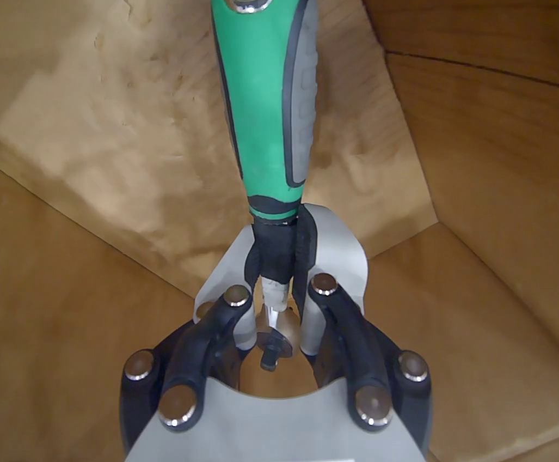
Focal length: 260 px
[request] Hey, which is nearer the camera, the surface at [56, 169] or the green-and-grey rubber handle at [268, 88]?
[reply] The green-and-grey rubber handle at [268, 88].
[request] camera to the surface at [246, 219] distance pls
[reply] 204 millimetres.
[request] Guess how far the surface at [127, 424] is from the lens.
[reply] 63 millimetres.
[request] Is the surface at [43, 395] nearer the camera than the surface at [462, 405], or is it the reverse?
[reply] The surface at [43, 395].
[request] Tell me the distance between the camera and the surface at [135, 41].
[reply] 125 millimetres.
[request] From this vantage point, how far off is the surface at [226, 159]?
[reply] 173 millimetres.
